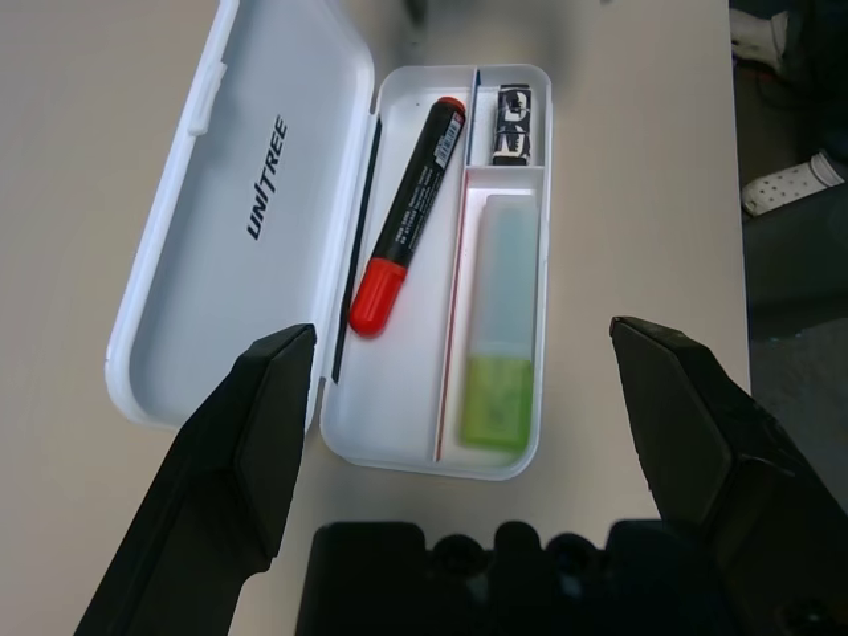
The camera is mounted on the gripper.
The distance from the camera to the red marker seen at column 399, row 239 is 231mm.
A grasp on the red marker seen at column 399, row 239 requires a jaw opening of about 17mm.
